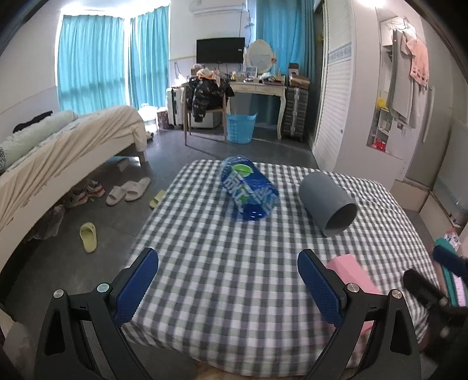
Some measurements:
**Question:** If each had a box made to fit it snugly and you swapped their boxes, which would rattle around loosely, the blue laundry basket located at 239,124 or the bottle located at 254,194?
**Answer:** the bottle

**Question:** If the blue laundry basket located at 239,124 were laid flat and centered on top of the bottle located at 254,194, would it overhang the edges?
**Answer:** yes

